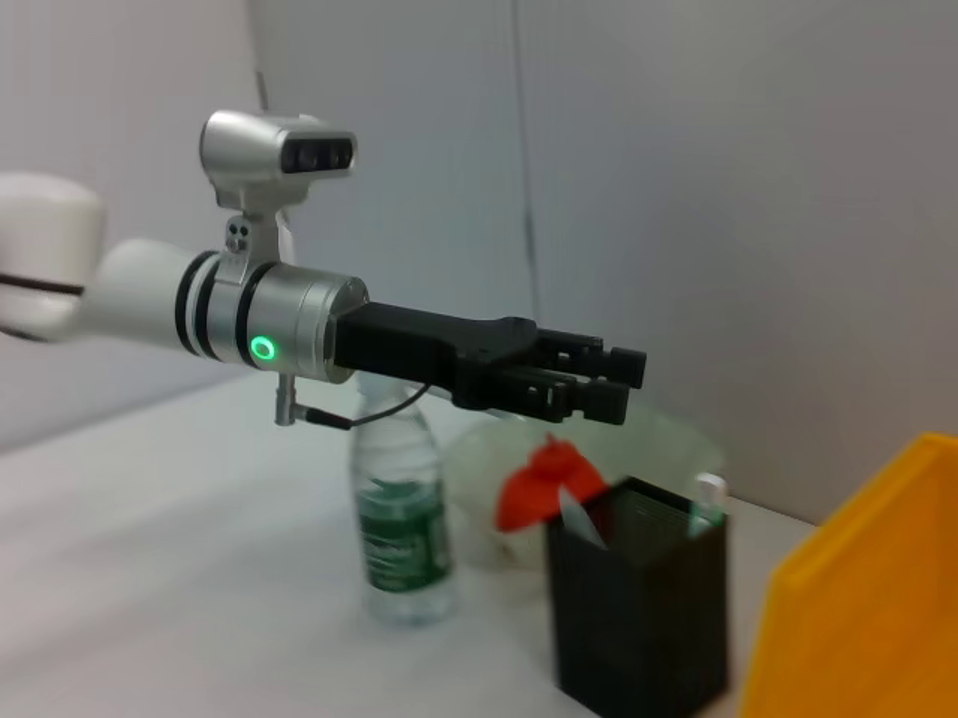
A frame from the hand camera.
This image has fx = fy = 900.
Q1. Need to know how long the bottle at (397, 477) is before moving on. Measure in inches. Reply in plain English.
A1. The estimate for the length of the bottle at (397, 477) is 5.6 in.

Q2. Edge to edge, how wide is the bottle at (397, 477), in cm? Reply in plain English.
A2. From the image, the width of the bottle at (397, 477) is estimated at 5.3 cm.

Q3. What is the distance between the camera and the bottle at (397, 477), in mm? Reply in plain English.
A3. The z-distance from the camera to the bottle at (397, 477) is 561 mm.

